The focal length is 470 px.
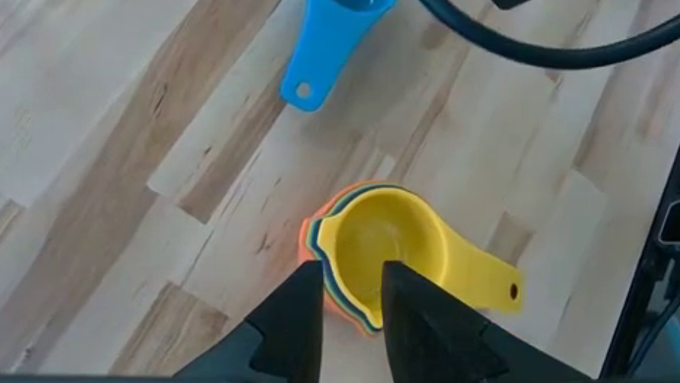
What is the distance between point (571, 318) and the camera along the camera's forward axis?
374 mm

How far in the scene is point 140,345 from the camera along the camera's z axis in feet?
0.87

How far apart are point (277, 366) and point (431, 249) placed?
0.23 m

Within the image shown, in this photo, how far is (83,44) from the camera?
284 mm

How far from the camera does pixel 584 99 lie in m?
0.42

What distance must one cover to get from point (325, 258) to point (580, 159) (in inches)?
10.54

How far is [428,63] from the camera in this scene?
1.214 ft

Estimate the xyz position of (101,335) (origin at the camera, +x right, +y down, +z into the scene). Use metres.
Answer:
(-0.137, 0.083, 0.260)

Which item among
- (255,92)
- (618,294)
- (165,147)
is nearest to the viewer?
(165,147)

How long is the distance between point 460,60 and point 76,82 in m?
0.28

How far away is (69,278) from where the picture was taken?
260 millimetres

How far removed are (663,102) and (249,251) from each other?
406 millimetres

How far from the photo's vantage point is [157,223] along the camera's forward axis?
0.28m

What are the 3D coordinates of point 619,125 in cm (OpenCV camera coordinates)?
(24.5, -5.7, 42.7)

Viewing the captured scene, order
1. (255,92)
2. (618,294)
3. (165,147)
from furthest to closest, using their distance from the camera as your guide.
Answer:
1. (618,294)
2. (255,92)
3. (165,147)

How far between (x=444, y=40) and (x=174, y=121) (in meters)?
0.22

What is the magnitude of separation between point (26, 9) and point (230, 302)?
21.7 cm

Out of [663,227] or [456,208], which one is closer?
[456,208]

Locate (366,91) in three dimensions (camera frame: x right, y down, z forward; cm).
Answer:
(1.8, -7.3, 34.7)

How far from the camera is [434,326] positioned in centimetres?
7.3

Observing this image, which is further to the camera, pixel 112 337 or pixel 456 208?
pixel 456 208

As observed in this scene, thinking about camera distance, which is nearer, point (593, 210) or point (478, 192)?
point (478, 192)

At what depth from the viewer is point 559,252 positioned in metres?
0.38
